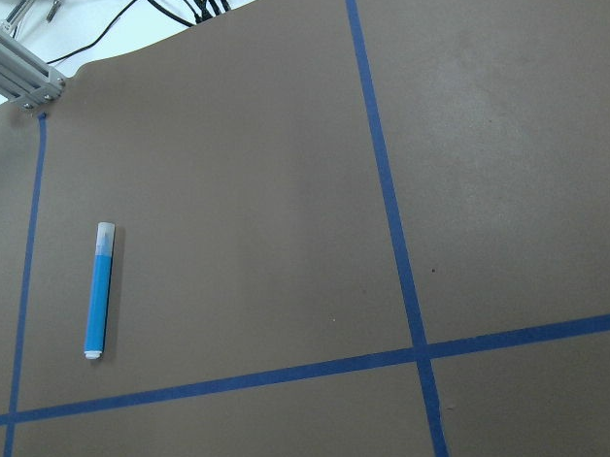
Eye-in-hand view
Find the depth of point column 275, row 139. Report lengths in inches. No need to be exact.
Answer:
Maybe 17 in.
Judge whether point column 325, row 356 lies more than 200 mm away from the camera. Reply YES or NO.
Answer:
YES
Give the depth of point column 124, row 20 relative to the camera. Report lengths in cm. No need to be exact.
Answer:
Roughly 75 cm from the viewpoint.
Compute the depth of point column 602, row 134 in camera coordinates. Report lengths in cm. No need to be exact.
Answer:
Point column 602, row 134 sits about 33 cm away.
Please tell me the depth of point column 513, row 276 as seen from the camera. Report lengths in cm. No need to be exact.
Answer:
Point column 513, row 276 sits about 32 cm away.
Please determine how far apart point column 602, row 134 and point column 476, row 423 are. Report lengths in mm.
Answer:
It's about 226 mm.
